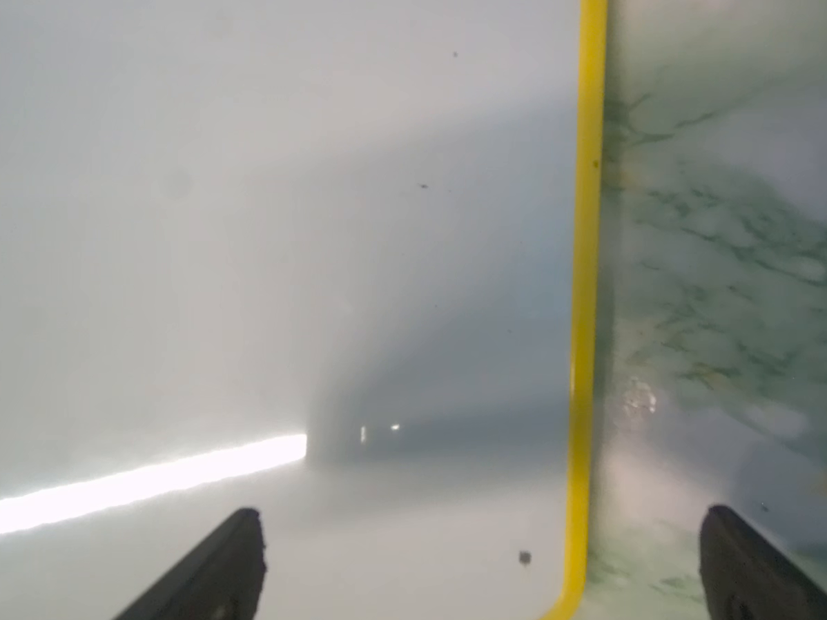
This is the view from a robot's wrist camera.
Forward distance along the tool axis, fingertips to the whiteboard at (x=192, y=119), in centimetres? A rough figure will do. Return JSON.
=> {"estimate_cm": 5}
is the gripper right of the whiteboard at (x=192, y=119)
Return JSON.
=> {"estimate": true}
